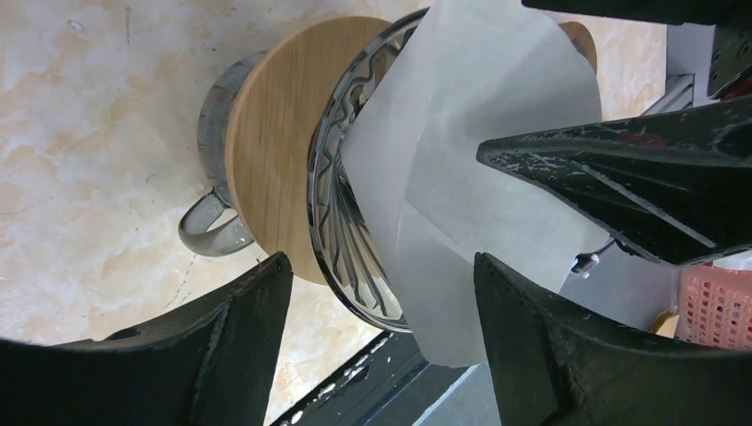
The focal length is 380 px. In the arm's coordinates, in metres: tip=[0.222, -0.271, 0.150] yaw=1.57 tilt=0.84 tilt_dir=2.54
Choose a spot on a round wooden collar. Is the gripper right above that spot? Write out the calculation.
Round wooden collar: at (283, 98)
Where the gripper would land: (274, 204)
Offset right in the picture ≈ -0.027 m (as if seen from straight overhead; perspective puts the point's pixel right of the landing spot)
Offset up in the picture ≈ 0.062 m
Picture right, in the arm's axes = (cos(yaw), sin(yaw)) = (cos(1.57), sin(1.57)) = (0.001, 1.000)
Picture up, in the arm's axes = (-sin(yaw), cos(yaw)) = (-1.000, 0.001)
Move = offset right × picture right + offset up × picture up = -0.027 × (0.001, 1.000) + 0.062 × (-1.000, 0.001) = (-0.062, -0.027) m
New position = tip + move = (0.222, -0.271) + (-0.062, -0.027) = (0.160, -0.298) m
Distance to move = √((-0.062)² + (-0.027)²) = 0.068 m
Lined up (within 0.02 m)? 0.068 ≥ 0.02, so no
